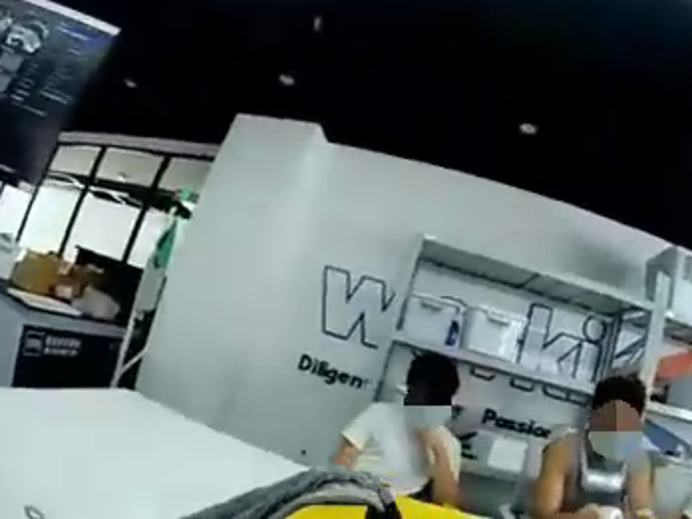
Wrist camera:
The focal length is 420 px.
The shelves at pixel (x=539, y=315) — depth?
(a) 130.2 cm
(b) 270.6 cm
(b)
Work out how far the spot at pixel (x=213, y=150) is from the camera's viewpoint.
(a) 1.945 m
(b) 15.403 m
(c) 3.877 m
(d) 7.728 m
(c)
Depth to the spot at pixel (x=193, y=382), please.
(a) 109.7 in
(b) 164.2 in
(a)
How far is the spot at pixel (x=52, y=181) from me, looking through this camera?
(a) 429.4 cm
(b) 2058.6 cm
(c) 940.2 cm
(a)
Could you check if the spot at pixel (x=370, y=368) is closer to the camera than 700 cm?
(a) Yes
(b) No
(a)
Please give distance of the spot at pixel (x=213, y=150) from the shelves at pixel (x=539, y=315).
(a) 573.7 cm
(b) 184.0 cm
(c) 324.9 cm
(c)
